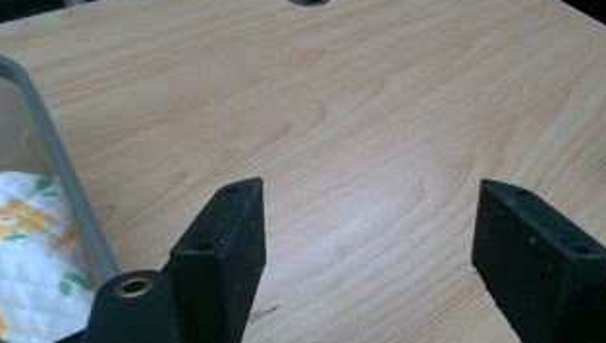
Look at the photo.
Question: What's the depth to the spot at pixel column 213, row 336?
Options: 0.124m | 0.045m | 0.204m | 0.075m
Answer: 0.075m

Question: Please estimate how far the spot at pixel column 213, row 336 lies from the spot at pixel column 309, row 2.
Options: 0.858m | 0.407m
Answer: 0.407m

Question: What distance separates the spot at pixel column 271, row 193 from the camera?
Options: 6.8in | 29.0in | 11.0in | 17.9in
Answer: 11.0in

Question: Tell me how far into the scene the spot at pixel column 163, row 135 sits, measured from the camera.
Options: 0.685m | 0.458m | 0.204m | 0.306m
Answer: 0.306m

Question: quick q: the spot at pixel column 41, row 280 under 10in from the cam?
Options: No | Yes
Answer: Yes

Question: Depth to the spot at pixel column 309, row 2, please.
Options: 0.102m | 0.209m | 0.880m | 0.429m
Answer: 0.429m

